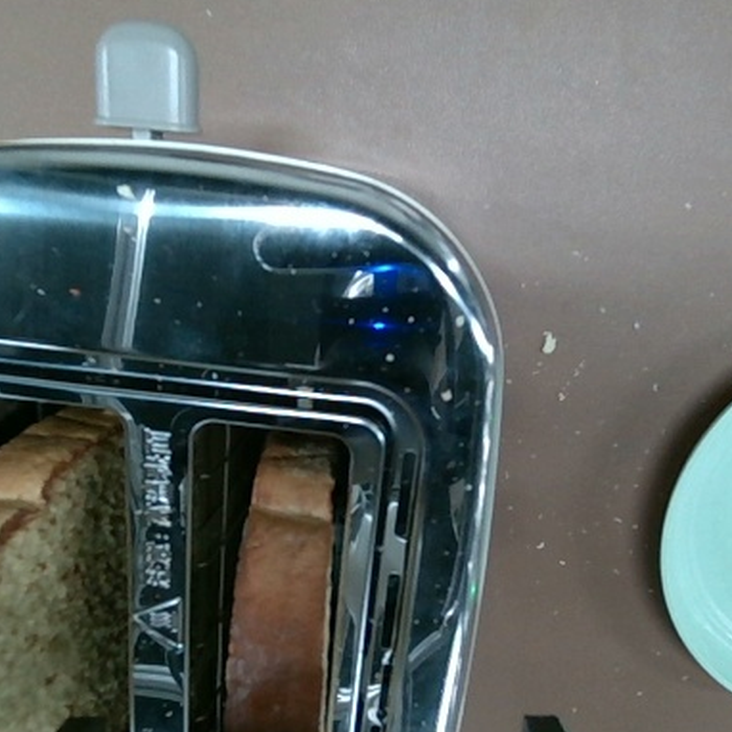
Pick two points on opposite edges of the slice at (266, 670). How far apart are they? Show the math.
Actual span ≈ 1.9 cm
Endpoints: (226, 669), (326, 673)
Span in pixels = √((326 - 226)² + (673 - 669)²) = 100 px
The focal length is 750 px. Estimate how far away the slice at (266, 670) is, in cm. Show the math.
Distance = focal length · actual span / span in pixels = 750 · 1.9 / 100 = 14.2 cm
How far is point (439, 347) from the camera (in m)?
0.156
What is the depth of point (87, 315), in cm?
15.7
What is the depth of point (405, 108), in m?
0.307
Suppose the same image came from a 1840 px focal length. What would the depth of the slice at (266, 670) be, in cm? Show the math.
Distance = focal length · actual span / span in pixels = 1840 · 1.9 / 100 = 35.0 cm
